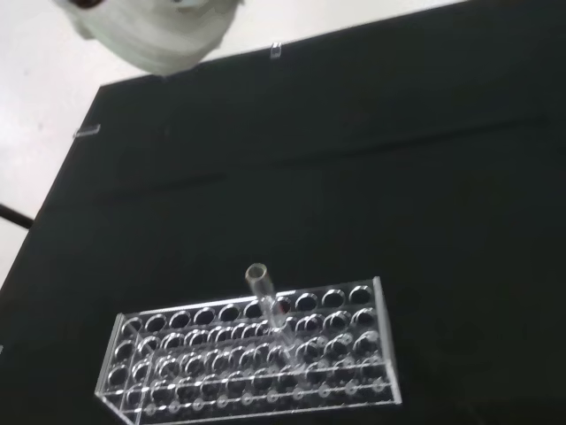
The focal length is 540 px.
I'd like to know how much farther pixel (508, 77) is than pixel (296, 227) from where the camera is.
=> 9.7 cm
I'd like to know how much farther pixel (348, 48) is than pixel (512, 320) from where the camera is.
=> 40.2 cm
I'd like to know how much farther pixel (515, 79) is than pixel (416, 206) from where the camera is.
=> 11.5 cm
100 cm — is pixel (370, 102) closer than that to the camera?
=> yes
